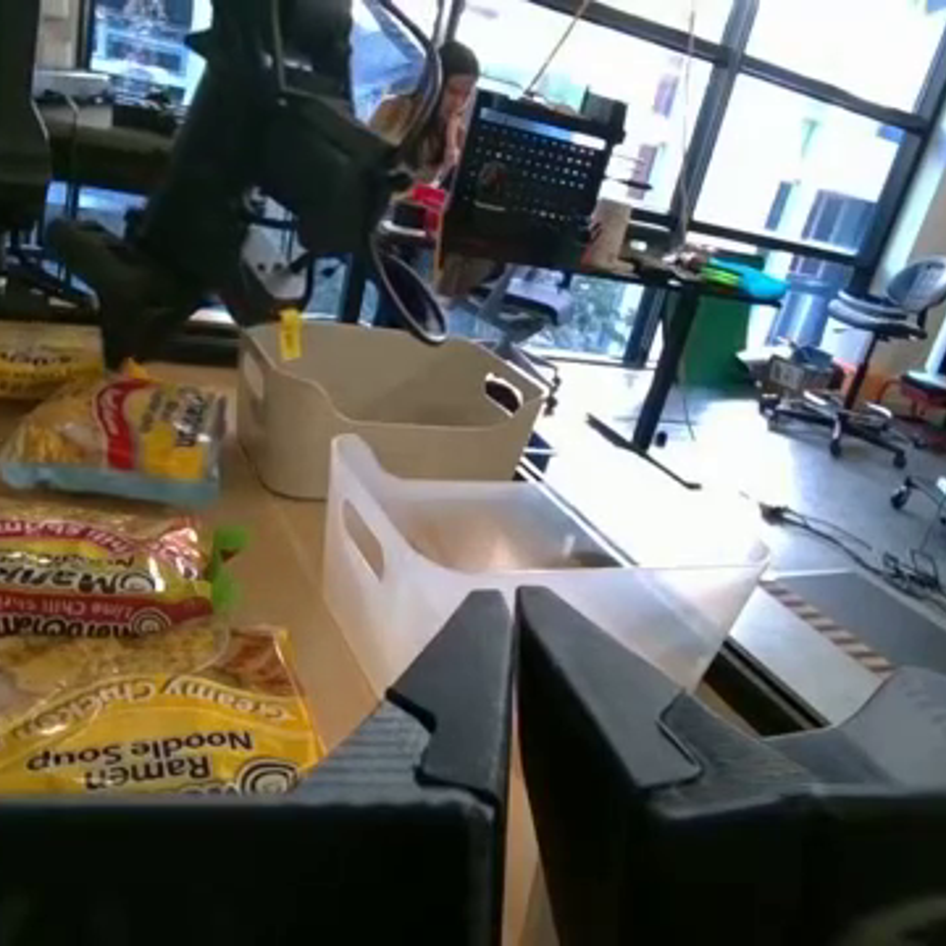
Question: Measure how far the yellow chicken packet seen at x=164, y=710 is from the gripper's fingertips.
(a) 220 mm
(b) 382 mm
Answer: (a) 220 mm

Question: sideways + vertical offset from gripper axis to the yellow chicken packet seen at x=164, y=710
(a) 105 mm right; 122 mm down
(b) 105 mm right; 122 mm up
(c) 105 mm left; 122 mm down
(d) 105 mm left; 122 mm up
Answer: (c) 105 mm left; 122 mm down

